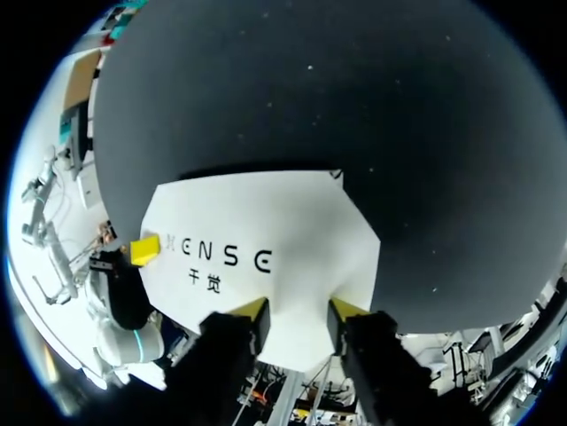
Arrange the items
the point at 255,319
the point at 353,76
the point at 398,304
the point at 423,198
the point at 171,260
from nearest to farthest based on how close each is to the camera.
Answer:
the point at 255,319 < the point at 353,76 < the point at 423,198 < the point at 171,260 < the point at 398,304

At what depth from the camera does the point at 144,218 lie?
0.18m

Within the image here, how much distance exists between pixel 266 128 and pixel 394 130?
105mm

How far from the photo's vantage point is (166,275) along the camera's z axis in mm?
156

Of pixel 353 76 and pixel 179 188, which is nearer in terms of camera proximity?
pixel 353 76

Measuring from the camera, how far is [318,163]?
14.4cm

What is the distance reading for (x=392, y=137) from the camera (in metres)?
0.12

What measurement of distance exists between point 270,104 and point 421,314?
0.949 feet

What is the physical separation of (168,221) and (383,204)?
0.21 metres

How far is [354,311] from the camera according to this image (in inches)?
3.50

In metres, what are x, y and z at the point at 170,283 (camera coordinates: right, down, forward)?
(-0.130, 0.058, 0.155)

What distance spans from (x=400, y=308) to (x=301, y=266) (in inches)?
6.30

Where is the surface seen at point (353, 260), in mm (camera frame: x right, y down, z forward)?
(37, 21, 116)

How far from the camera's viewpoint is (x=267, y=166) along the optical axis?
15.8 cm

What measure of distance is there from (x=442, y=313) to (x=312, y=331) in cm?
19.8

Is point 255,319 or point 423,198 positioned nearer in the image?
point 255,319

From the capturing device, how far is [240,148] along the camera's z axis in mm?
157

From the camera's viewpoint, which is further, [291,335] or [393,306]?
[393,306]

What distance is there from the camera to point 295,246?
120mm

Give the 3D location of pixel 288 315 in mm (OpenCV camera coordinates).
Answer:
(-5, 62, 121)

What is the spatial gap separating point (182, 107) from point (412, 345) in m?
2.20

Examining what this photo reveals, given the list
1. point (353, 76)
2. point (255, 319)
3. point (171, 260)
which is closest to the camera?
point (255, 319)

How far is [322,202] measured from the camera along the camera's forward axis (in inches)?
4.59
